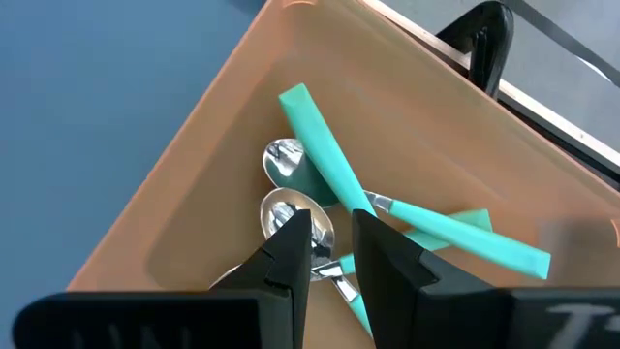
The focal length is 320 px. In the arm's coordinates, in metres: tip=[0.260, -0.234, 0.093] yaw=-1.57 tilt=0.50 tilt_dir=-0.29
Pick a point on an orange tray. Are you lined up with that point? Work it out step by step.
Orange tray: at (195, 195)
Going straight down, the gripper lands at: (301, 220)
Offset right in the image ≈ -0.064 m
Offset up in the image ≈ 0.015 m
Image right, in the arm's axes = (cos(yaw), sin(yaw)) = (cos(-1.57), sin(-1.57)) = (0.001, -1.000)
Image up, in the arm's axes = (-sin(yaw), cos(yaw)) = (1.000, 0.001)
Move = offset right · image right + offset up · image up = -0.064 · (0.001, -1.000) + 0.015 · (1.000, 0.001) = (0.015, 0.064) m
Target = tip + move = (0.260, -0.234) + (0.015, 0.064) = (0.275, -0.170) m
Distance to move = √(0.015² + 0.064²) = 0.066 m
Lined up (within 0.02 m)? 0.066 ≥ 0.02, so no
